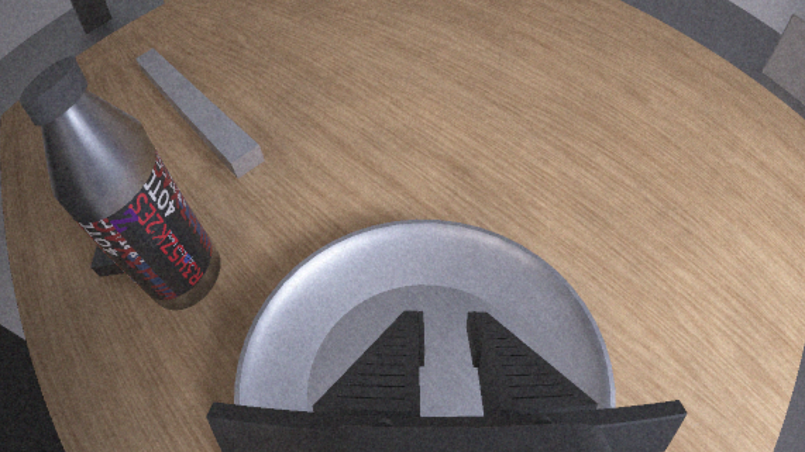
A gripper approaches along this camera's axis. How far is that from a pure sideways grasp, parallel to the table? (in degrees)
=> 54 degrees.
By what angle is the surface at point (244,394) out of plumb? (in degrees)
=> 48 degrees.
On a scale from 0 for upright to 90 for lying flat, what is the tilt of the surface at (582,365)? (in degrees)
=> 62 degrees.
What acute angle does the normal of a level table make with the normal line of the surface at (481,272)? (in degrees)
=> 22 degrees.
